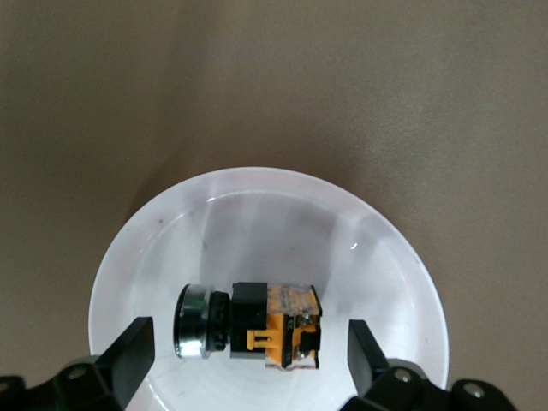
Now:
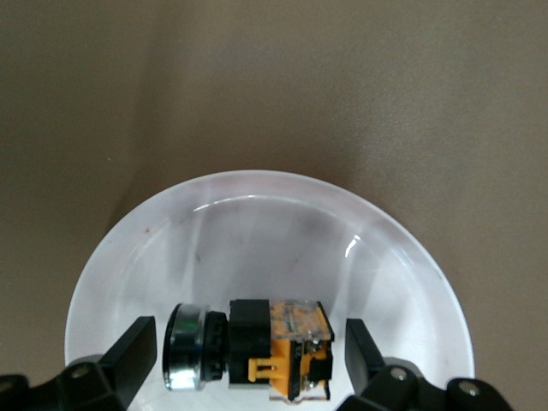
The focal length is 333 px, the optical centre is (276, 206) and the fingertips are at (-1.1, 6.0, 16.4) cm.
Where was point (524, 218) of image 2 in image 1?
[499, 213]
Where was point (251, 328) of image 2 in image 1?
[250, 305]
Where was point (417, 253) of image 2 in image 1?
[401, 244]
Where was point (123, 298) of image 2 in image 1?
[139, 281]
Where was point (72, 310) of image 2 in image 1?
[95, 291]
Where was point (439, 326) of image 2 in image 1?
[420, 310]
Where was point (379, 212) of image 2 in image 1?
[368, 207]
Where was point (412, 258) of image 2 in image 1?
[397, 250]
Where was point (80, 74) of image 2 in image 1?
[105, 79]
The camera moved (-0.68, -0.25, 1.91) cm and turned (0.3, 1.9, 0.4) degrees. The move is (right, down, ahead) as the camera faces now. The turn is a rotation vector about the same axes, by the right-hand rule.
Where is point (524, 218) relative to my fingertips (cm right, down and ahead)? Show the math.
Match in image 1: (499, 213)
Lens distortion: small
With the camera's turn undone = (499, 213) rotated by (-0.3, -1.9, -0.4) degrees = (483, 213)
Parallax in x = 483 - 524 = -41 px
Pixels from centre = 483 - 276 = 207 px
Depth = (focal length * move right - pixels from centre * move ahead) / parallax = (333 * (-0.68) - 207 * 1.91) / (-41) = (-226.44 - 395.37) / (-41) = -621.81 / (-41) = 15.2 cm
Right of the camera: about 11.5 cm
Down from the camera: about 0.5 cm
From the fingertips = (right, down, depth) - fingertips = (11.5, 0.5, 15.2) - (-1.1, 6.0, 16.4) = (12.6, -5.5, -1.2) cm
Is that point where the fingertips would close? no
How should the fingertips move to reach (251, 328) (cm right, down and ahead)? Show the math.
Match in image 1: (250, 305)
Lens distortion: small
With the camera's turn undone = (250, 305) rotated by (-0.3, -1.9, -0.4) degrees = (240, 307)
Parallax in y = 307 - 328 = -21 px
Pixels from centre = 307 - 206 = 101 px
Depth = (focal length * move down - pixels from centre * move ahead) / parallax = (333 * (-0.25) - 101 * 1.91) / (-21) = (-83.25 - 192.91) / (-21) = -276.16 / (-21) = 13.2 cm
Right of the camera = (x - centre x) * depth / focal length = (251 - 276) * 13.2 / 333 = -1.0 cm
Down from the camera = (y - centre y) * depth / focal length = (328 - 206) * 13.2 / 333 = 4.8 cm
From the fingertips = (right, down, depth) - fingertips = (-1.0, 4.8, 13.2) - (-1.1, 6.0, 16.4) = (0.1, -1.2, -3.2) cm
Is that point where the fingertips would close? maybe
